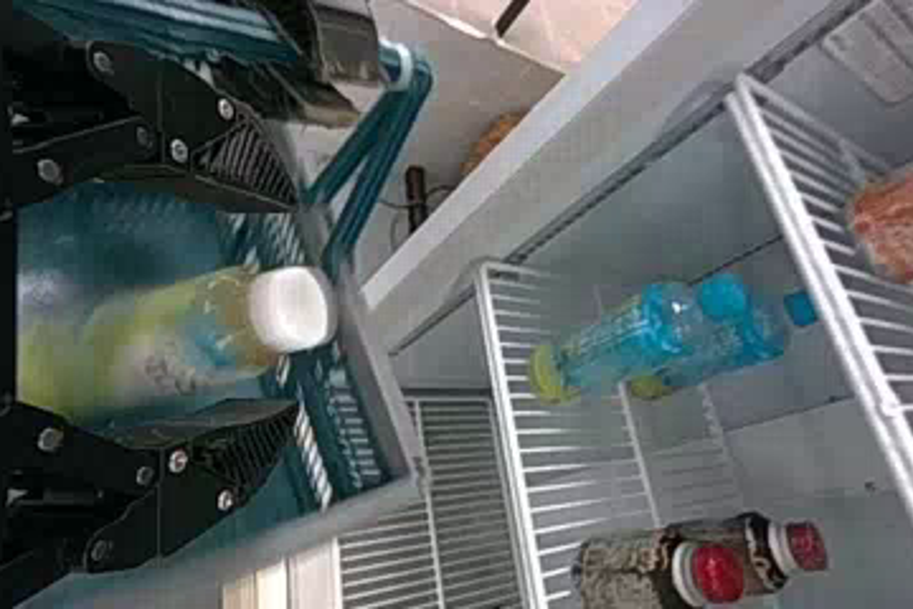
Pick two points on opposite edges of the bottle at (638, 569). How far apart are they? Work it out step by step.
Physical span ≈ 13.4 cm
Opposite edges: (571, 569), (741, 569)
Span in the image = 741 - 571 = 170 px
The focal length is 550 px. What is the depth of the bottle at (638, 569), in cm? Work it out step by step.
Depth = focal length * physical span / span in the image = 550 * 13.4 / 170 = 43.4 cm
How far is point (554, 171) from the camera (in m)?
0.450
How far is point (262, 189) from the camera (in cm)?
15.9
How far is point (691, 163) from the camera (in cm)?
46.6
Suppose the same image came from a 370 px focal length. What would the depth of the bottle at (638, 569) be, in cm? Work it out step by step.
Depth = focal length * physical span / span in the image = 370 * 13.4 / 170 = 29.2 cm
